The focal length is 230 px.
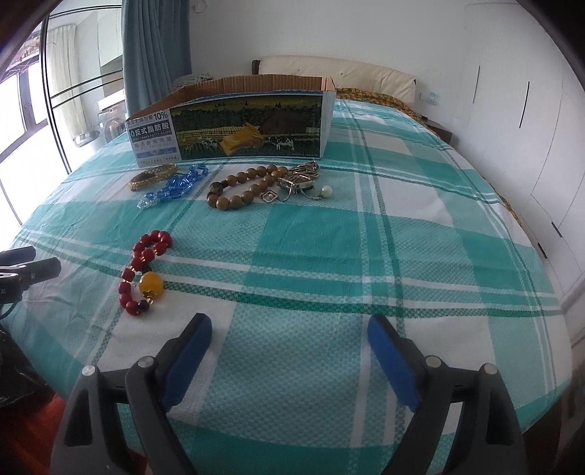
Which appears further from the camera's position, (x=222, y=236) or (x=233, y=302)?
(x=222, y=236)

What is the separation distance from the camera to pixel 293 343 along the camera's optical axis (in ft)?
0.355

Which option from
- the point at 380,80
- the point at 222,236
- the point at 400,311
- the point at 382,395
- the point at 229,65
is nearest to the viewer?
the point at 382,395

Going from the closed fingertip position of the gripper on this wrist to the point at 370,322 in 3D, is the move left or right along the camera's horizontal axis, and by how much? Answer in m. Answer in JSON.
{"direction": "right", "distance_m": 0.041}

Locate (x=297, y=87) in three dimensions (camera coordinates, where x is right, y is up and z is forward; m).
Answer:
(0.016, 0.299, 0.327)

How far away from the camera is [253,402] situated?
8.7 centimetres

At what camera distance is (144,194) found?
0.210m

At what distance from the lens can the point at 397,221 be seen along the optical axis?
174 mm

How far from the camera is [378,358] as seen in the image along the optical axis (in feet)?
0.298

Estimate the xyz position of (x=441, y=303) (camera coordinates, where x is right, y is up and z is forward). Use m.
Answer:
(0.100, -0.033, 0.120)

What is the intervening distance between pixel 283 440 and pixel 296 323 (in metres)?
0.062

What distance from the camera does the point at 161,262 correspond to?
14.5 cm

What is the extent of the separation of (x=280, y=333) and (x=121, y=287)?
108mm

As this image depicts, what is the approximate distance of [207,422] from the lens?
3.06 inches

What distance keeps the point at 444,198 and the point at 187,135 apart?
316 millimetres

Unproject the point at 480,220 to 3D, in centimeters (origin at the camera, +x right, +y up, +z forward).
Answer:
(21.6, 3.7, 18.2)

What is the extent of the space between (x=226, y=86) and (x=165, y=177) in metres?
0.257

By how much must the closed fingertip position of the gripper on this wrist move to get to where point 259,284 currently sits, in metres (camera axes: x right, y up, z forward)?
(-0.019, 0.018, 0.004)

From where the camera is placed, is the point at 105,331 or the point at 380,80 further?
the point at 380,80

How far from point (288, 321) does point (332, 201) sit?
117 mm

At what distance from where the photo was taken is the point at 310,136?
228 millimetres

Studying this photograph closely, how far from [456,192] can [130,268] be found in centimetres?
34.3

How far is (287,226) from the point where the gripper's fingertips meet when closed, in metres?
0.068

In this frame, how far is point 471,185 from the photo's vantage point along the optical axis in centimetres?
23.6

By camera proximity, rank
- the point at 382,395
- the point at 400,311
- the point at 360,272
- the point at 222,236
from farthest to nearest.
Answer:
the point at 222,236, the point at 360,272, the point at 400,311, the point at 382,395

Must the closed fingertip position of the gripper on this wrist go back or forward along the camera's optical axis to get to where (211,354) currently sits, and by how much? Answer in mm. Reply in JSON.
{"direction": "back", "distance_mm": 27}

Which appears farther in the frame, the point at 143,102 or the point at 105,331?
the point at 143,102
